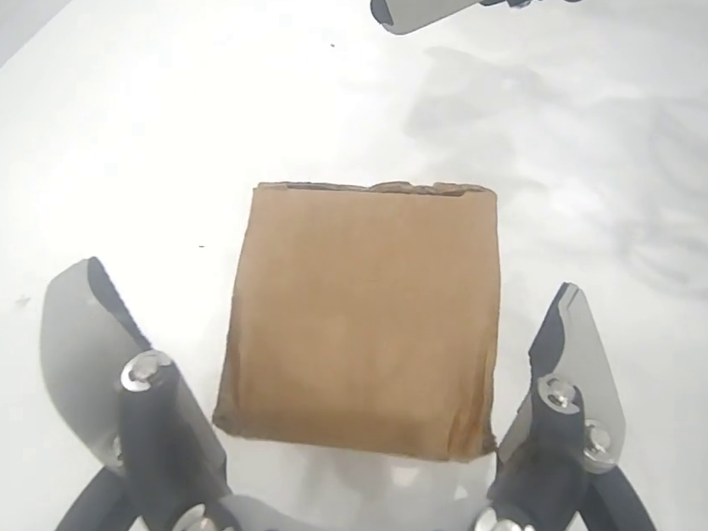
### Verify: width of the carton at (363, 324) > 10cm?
no

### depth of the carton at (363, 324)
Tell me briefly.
About 11.8cm from the camera.

